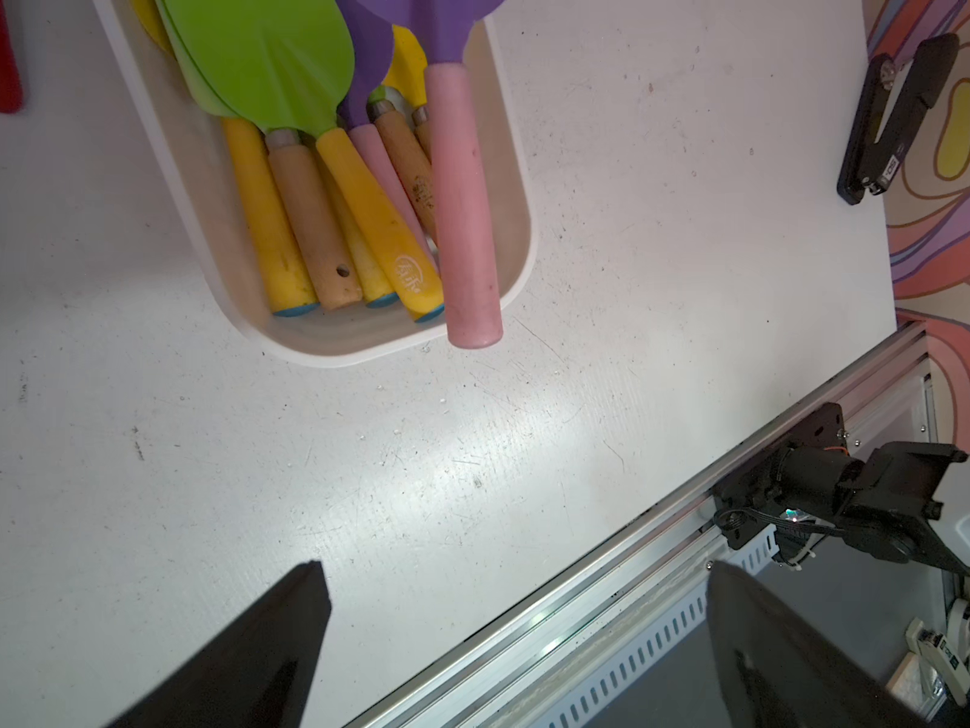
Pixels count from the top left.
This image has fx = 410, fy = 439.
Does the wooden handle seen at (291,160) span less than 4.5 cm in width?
Yes
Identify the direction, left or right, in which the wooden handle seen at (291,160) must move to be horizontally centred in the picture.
Right
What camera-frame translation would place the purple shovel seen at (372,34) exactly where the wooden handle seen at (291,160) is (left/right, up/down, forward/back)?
4.2 cm left, then 6.2 cm down, then 0.1 cm back
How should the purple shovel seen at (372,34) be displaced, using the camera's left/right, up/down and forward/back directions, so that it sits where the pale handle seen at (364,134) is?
0.9 cm left, then 4.3 cm down, then 1.2 cm forward
